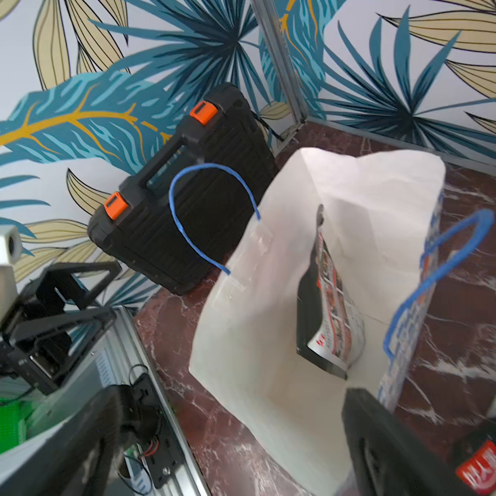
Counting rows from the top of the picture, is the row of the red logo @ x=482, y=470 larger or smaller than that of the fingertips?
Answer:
The row number is larger for the red logo @ x=482, y=470.
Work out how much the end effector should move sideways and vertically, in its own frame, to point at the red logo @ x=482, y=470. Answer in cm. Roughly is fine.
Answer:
To center the red logo @ x=482, y=470 on the tool axis, the gripper moves 24 centimeters right and 21 centimeters down.
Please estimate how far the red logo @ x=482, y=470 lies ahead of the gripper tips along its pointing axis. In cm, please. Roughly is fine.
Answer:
The axial distance from the jaws to the red logo @ x=482, y=470 is 9 centimeters.
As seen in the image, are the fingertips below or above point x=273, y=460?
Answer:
In the image, the fingertips are above point x=273, y=460.
